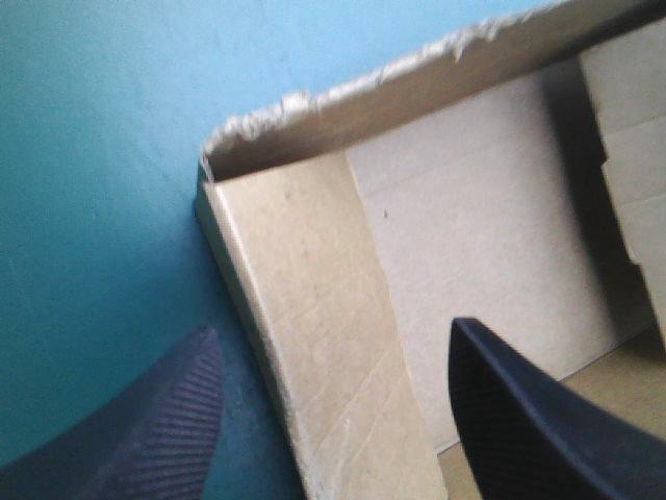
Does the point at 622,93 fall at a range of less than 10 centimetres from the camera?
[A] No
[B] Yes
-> [A]
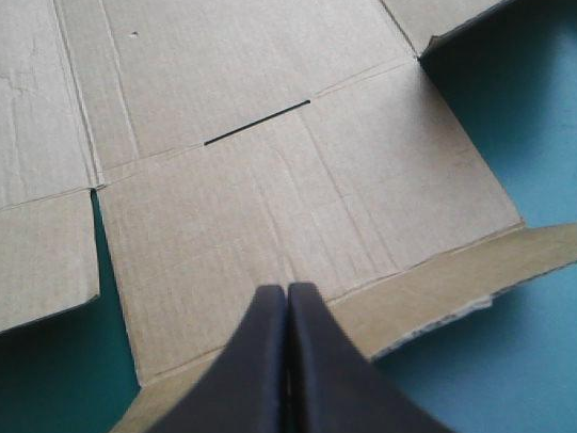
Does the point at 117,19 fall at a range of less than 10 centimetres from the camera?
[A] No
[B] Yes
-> [A]
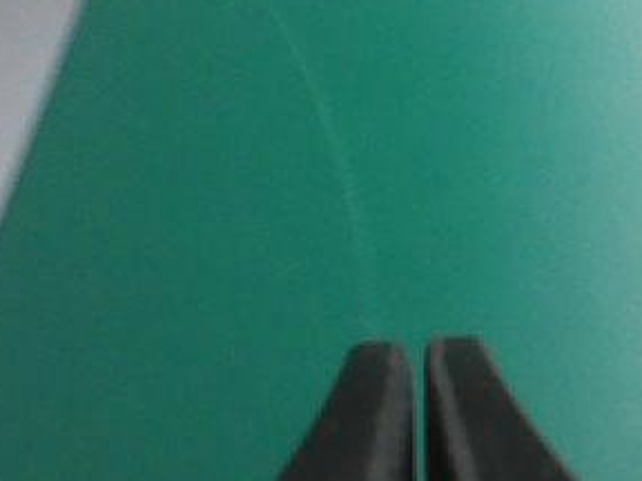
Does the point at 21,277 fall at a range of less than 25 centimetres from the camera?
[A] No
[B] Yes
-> [A]
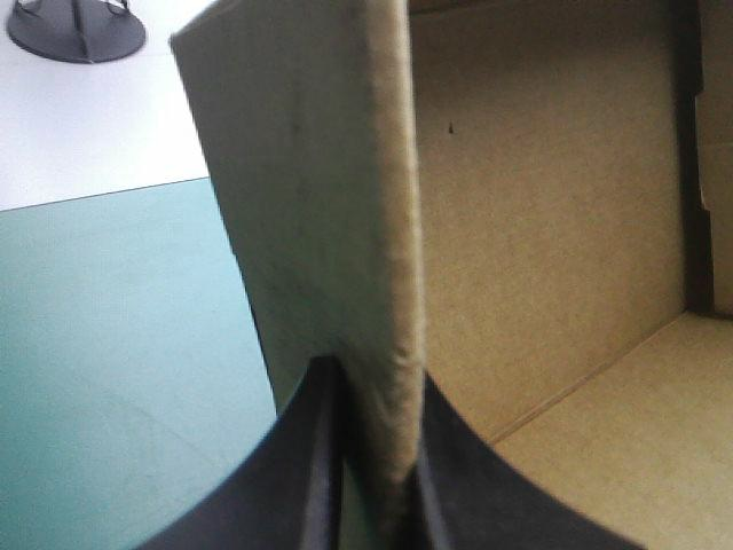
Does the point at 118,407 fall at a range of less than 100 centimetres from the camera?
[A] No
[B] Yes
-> [B]
